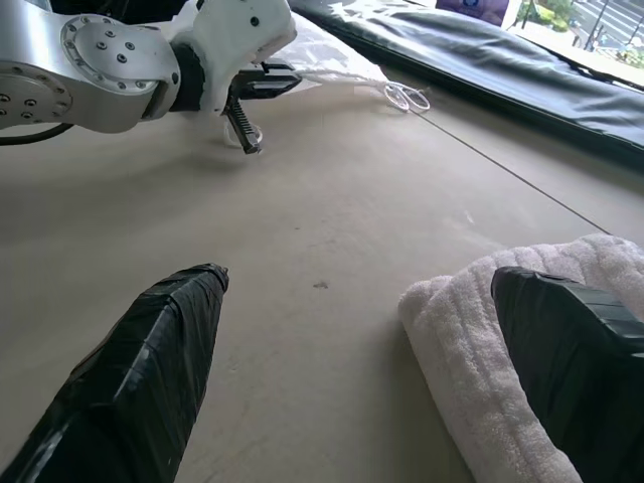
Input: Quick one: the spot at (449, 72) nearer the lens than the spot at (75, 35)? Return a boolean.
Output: False
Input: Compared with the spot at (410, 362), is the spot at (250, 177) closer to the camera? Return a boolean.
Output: False
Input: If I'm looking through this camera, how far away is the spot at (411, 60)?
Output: The spot at (411, 60) sits about 52.5 cm away.
